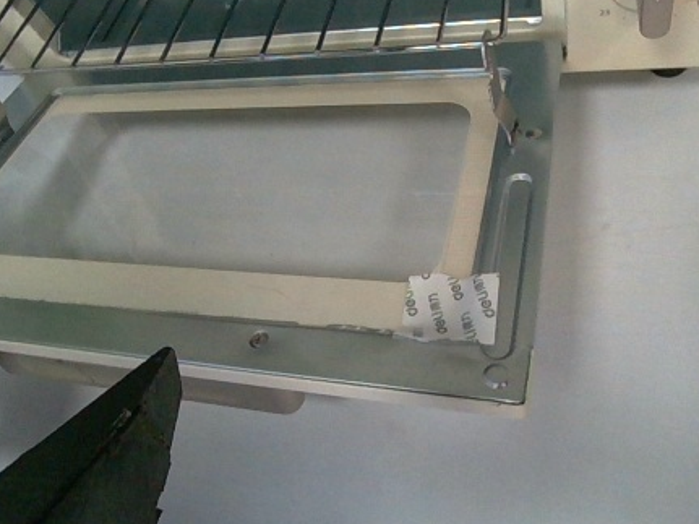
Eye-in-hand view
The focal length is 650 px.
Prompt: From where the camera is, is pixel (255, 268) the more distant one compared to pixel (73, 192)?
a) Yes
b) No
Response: b

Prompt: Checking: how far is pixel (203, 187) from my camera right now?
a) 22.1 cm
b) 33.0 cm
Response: b

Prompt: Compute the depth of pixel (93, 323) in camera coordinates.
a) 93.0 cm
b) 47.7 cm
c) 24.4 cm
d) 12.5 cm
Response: c

